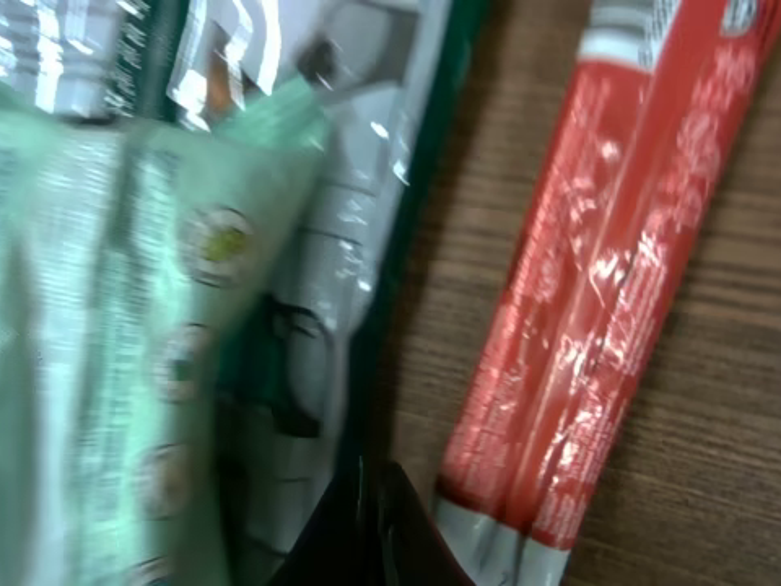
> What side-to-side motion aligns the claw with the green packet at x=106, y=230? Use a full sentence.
Compared with the fingertips, the green packet at x=106, y=230 sits off to the side by 4 cm left.
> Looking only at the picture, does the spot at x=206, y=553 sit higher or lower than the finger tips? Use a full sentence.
The spot at x=206, y=553 is lower in the picture.
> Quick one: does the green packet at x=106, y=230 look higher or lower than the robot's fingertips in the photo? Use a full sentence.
In the photo, the green packet at x=106, y=230 appears higher than the robot's fingertips.
